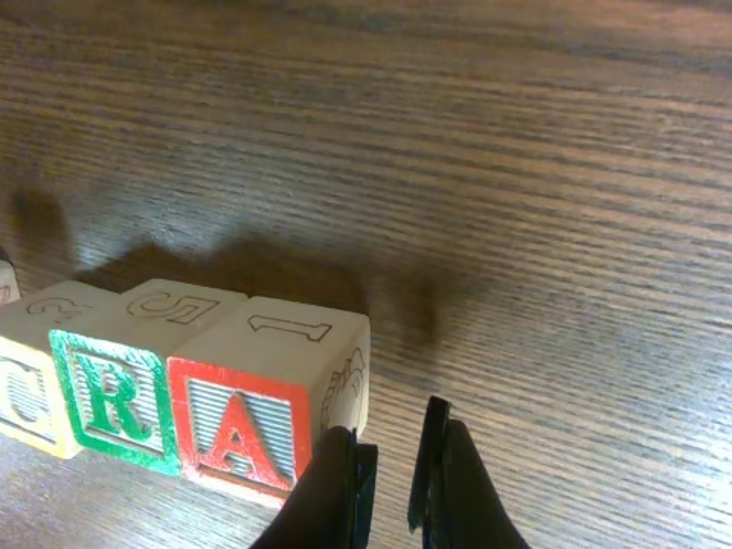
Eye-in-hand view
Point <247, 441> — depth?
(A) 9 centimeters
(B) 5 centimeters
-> (A) 9 centimeters
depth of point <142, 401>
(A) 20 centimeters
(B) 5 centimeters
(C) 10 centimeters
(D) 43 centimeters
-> (C) 10 centimeters
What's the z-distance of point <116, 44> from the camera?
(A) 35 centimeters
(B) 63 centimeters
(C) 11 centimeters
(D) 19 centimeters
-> (C) 11 centimeters
